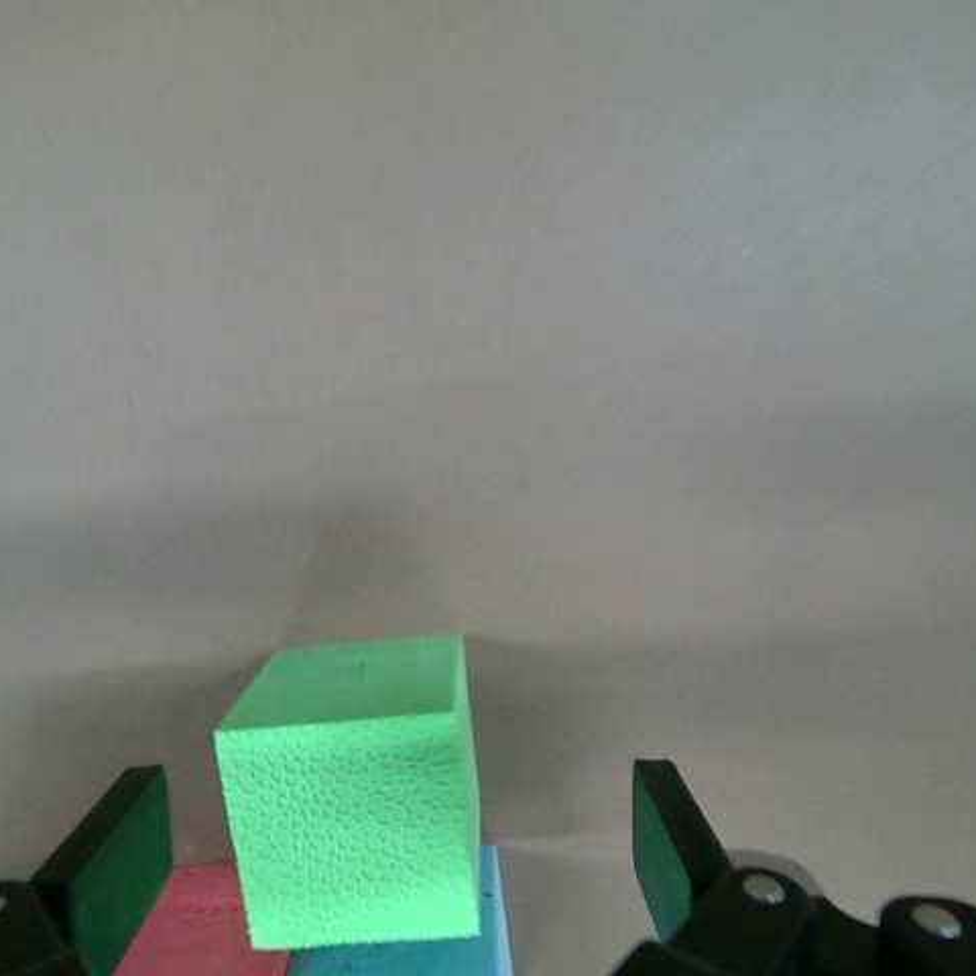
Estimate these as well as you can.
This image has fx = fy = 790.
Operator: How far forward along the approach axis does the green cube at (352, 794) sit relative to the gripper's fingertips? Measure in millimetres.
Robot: 16
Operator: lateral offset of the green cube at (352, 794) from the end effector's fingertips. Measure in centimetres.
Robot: left by 1.2
